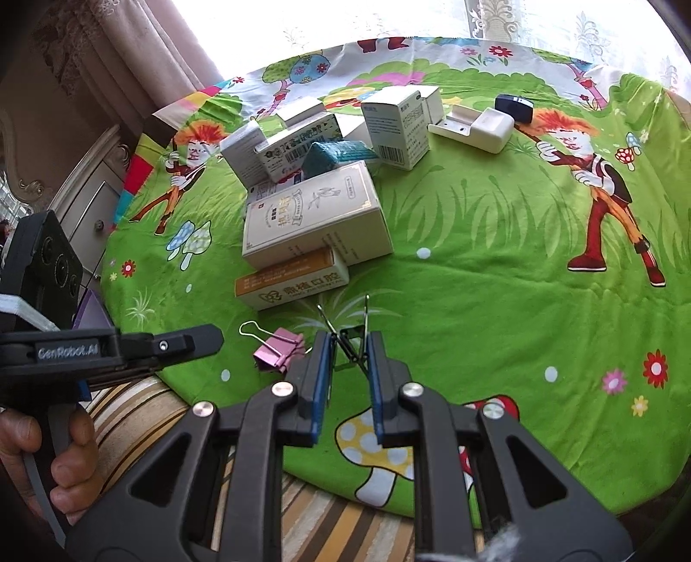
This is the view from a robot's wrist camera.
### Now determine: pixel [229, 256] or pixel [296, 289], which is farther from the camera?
Pixel [229, 256]

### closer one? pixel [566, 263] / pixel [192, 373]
Pixel [566, 263]

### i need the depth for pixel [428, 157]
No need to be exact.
About 23 cm

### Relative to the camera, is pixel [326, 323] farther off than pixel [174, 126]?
No

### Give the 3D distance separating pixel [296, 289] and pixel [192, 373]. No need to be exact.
About 12 cm

